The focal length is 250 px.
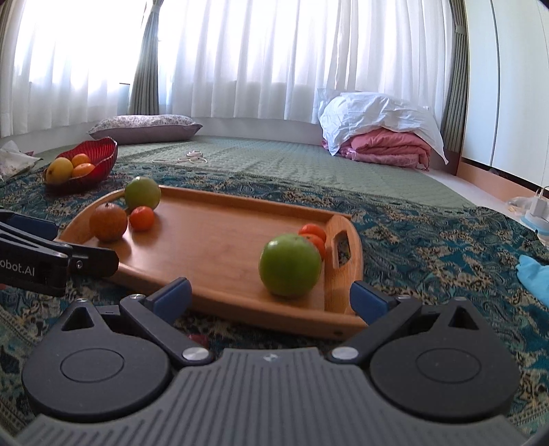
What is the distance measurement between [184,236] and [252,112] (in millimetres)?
1512

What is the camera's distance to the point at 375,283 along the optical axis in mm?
264

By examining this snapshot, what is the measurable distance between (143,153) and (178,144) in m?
0.29

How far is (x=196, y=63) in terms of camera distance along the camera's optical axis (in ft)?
5.02

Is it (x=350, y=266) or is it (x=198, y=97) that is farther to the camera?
(x=198, y=97)

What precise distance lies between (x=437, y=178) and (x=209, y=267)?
4.185 feet

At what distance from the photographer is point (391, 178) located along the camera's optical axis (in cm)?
92.4

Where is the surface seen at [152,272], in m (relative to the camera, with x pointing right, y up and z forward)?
(-0.124, -0.056, 0.242)

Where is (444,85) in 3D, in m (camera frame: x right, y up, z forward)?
(1.208, 0.928, 1.302)

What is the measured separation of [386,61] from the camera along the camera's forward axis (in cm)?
137.1

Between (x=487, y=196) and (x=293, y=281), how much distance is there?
121.7cm

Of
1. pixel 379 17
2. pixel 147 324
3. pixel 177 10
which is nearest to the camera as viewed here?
pixel 147 324

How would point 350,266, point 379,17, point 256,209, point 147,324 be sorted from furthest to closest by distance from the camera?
point 379,17 > point 256,209 > point 350,266 > point 147,324

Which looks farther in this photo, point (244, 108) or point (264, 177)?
point (244, 108)

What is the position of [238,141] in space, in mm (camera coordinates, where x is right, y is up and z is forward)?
(-201, 474, 1519)

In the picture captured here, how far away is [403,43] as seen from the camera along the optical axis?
1285mm

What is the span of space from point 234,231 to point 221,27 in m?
1.76

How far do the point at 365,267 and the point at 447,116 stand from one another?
1.69 metres

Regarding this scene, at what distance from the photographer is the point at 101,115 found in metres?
1.28

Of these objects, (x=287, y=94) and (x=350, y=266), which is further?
(x=287, y=94)

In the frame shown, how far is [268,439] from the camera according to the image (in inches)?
1.26

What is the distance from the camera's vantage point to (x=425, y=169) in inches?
50.23

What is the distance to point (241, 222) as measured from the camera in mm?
378
